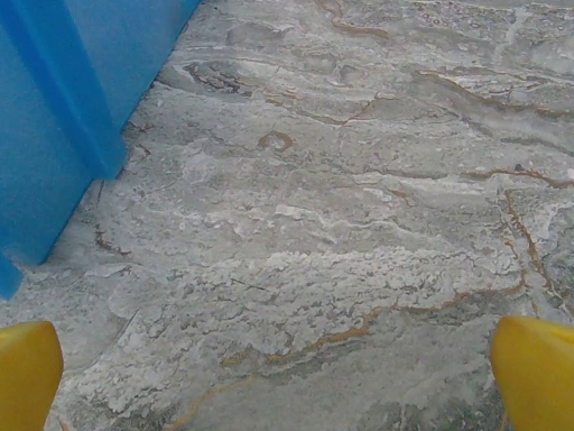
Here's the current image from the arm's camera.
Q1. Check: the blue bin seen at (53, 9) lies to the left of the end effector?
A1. Yes

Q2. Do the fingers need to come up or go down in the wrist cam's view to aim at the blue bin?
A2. Up

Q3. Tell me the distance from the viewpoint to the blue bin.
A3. Approximately 12.8 cm

